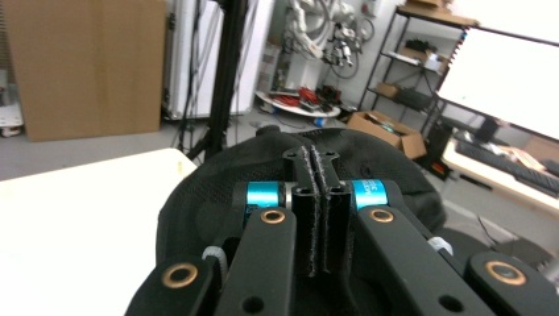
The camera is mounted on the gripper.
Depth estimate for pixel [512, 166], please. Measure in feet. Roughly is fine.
4 ft

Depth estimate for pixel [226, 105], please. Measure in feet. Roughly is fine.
5 ft

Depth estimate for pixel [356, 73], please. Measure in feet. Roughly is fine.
12 ft

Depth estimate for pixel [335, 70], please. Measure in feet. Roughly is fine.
12 ft

